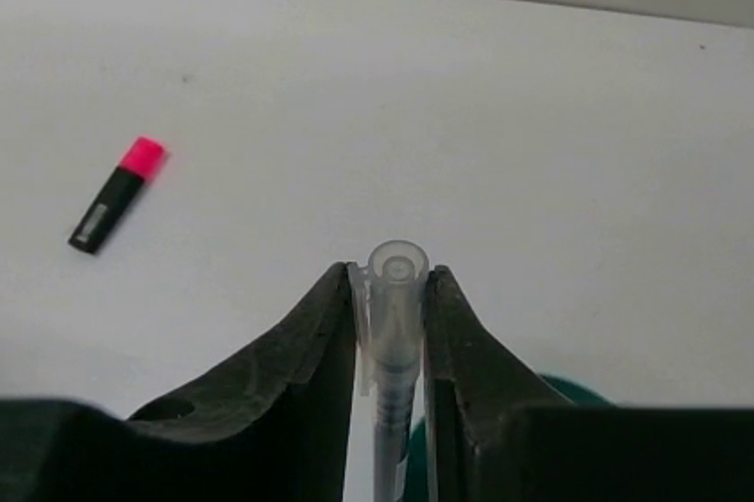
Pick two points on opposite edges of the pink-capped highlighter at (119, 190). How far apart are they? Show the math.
True span ≈ 10.4 cm
Edge pixels: (78, 248), (155, 142)
Span in the image = sqrt((155 - 78)^2 + (248 - 142)^2) = 131 px
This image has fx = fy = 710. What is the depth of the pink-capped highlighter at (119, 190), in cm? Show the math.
Depth = focal length * true span / span in the image = 710 * 10.4 / 131 = 56.4 cm
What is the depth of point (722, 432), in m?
0.033
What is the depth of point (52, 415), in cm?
3.4
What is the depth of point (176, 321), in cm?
51.7
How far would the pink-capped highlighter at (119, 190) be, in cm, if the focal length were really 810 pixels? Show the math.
Depth = focal length * true span / span in the image = 810 * 10.4 / 131 = 64.3 cm
